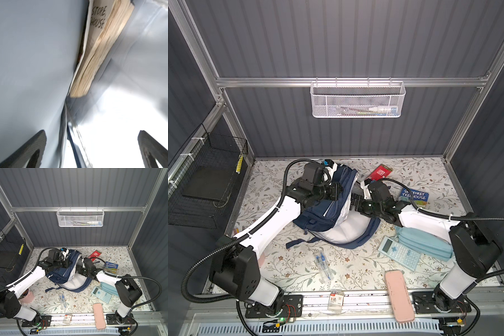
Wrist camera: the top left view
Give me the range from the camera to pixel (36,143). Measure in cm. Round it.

~8 centimetres

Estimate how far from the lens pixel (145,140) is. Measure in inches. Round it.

~3 inches

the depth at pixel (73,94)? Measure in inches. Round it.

~9 inches

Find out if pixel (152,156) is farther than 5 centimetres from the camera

Yes

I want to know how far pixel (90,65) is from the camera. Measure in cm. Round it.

~19 centimetres

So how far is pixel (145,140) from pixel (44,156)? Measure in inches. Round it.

~7 inches

